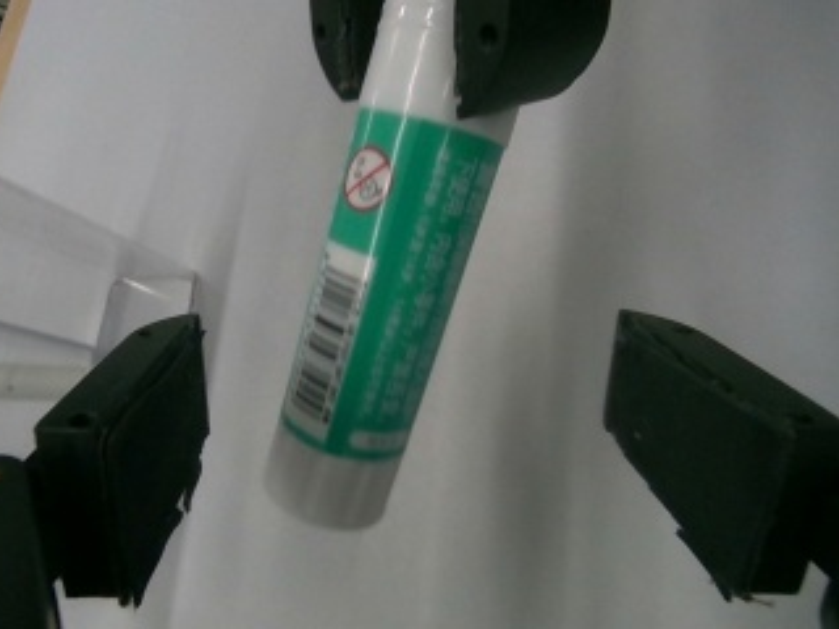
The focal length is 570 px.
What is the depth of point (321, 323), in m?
0.095
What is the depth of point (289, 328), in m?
0.204
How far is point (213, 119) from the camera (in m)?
0.264
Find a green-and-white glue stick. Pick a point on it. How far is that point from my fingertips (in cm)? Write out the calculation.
Where the fingertips would meet: at (401, 347), depth ≈ 11.2 cm
Green-and-white glue stick: at (423, 155), depth ≈ 8.5 cm
Forward = object depth − fingertip depth = 8.5 − 11.2 = -2.7 cm
Right of the fingertips ≈ 0.1 cm
Down from the fingertips ≈ -3.0 cm
Total distance = √(forward² + right² + down²) = √((-2.7)² + 0.1² + (-3.0)²) = 4.0 cm
